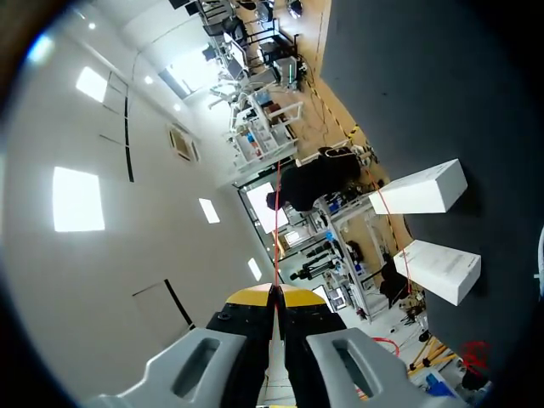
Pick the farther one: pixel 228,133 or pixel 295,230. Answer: pixel 295,230
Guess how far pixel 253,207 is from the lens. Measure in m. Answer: 2.35
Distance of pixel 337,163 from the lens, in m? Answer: 1.35
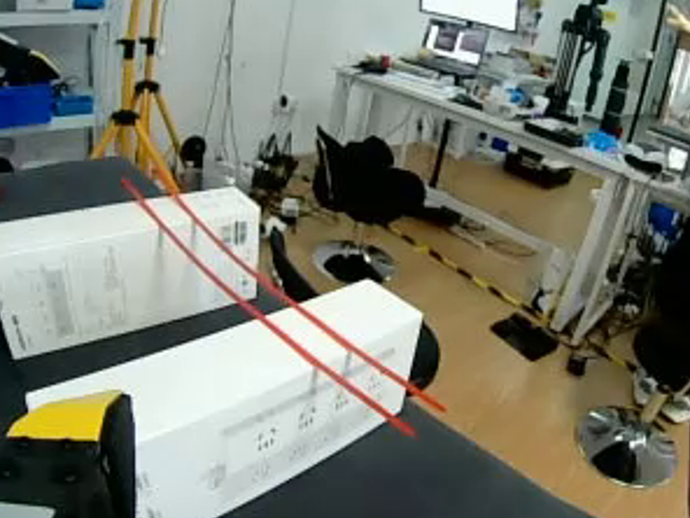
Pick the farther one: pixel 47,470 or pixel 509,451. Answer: pixel 509,451
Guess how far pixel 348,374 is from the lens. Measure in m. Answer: 0.33
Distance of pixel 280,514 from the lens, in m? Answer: 0.32
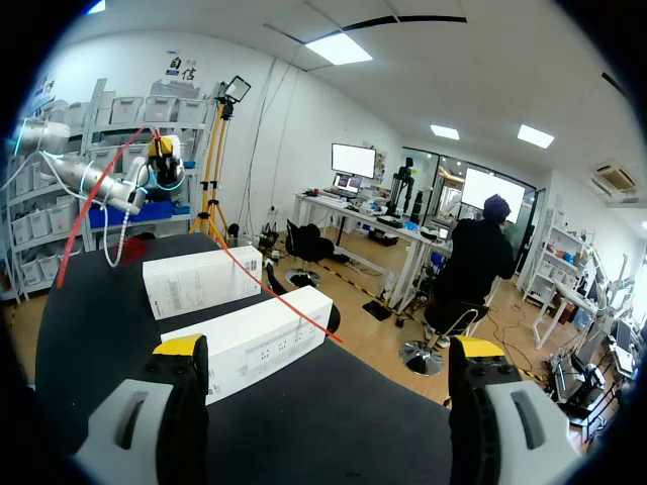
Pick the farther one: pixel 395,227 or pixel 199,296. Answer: pixel 395,227
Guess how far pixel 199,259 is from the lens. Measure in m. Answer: 0.39
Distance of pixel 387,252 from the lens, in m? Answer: 3.57
